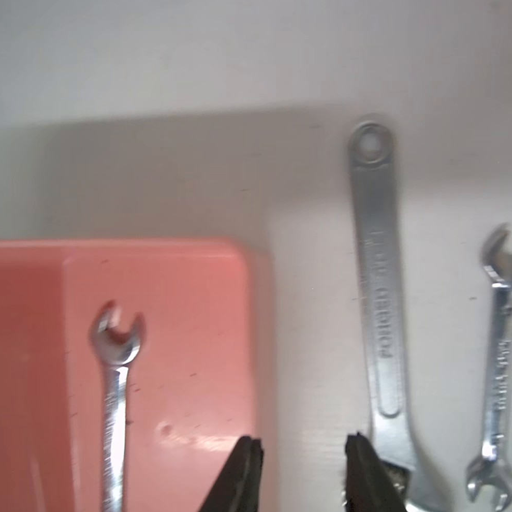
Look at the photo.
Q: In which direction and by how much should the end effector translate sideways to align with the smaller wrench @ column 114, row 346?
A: 11.8 centimetres to the left, roughly.
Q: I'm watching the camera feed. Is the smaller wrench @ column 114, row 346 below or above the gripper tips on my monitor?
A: The smaller wrench @ column 114, row 346 appears above the gripper tips in the image.
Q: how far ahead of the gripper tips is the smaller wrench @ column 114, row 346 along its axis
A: Roughly 11.5 centimetres.
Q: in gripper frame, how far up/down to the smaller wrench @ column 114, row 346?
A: You'd move 6.1 centimetres down.
